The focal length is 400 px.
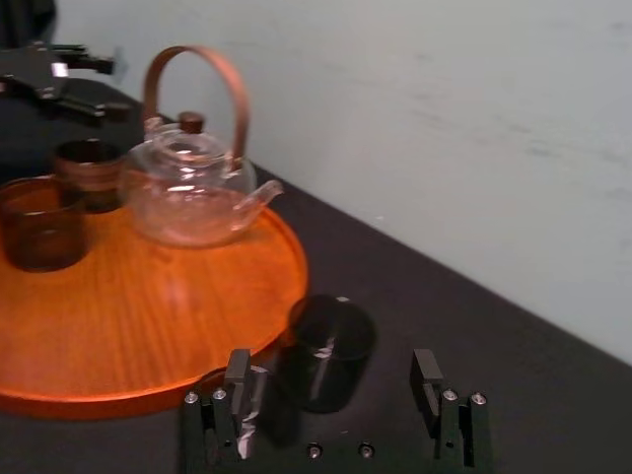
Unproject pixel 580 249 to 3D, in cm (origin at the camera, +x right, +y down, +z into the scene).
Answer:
(28.8, 1.3, 43.0)

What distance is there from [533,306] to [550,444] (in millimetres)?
201

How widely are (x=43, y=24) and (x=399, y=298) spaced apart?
1.038 meters

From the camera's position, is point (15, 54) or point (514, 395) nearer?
point (514, 395)

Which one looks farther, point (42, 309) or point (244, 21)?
point (244, 21)

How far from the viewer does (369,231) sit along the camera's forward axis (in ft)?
1.804

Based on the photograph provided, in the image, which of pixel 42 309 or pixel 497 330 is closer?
pixel 42 309

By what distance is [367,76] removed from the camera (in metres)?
0.514

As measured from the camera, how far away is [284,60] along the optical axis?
58.0cm

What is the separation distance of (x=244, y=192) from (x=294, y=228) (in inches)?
4.47

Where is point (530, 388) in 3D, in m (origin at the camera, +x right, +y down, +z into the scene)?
(0.196, 0.138, 0.359)

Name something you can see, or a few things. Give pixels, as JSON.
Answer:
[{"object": "glass", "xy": [327, 343]}]

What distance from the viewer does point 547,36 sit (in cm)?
38.9

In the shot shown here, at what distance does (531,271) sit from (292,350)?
1.083 ft

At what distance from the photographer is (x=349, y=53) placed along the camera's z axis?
51.8 cm

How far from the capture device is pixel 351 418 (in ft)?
0.961

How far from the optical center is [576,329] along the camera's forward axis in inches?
17.97

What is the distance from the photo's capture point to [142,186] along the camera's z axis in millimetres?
394
